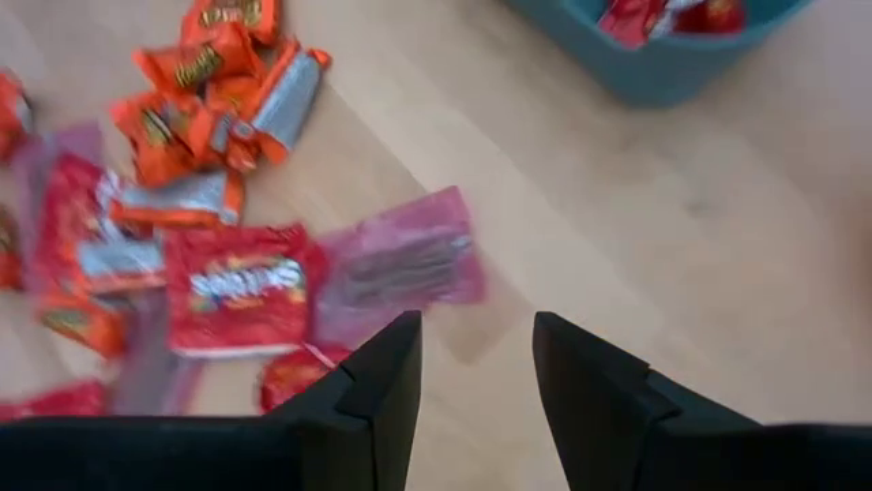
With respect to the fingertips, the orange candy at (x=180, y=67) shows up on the left side of the frame.
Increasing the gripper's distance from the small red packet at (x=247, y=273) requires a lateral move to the right.
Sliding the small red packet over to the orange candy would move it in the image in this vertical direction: up.
